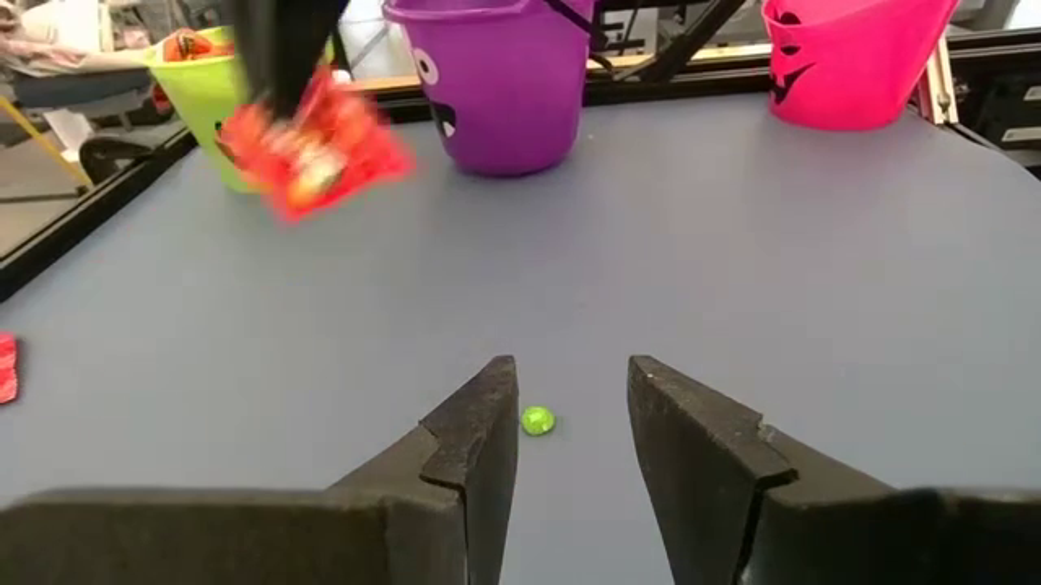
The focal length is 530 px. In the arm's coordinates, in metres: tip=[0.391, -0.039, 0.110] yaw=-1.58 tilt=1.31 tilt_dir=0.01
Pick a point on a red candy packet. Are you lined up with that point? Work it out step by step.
Red candy packet: at (316, 156)
Going straight down, the gripper lands: below the image
Gap right in the image ≈ -0.100 m
Gap up in the image ≈ 0.141 m
Image right, in the arm's axes = (cos(yaw), sin(yaw)) = (cos(-1.58), sin(-1.58)) = (-0.009, -1.000)
Image up, in the arm's axes = (-sin(yaw), cos(yaw)) = (1.000, -0.009)
Move = gap right × image right + gap up × image up = -0.100 × (-0.009, -1.000) + 0.141 × (1.000, -0.009) = (0.142, 0.099) m
Target = tip + move = (0.391, -0.039) + (0.142, 0.099) = (0.533, 0.060) m
Distance to move = √(0.142² + 0.099²) = 0.173 m
Lined up (within 0.02 m)? 0.173 ≥ 0.02, so no
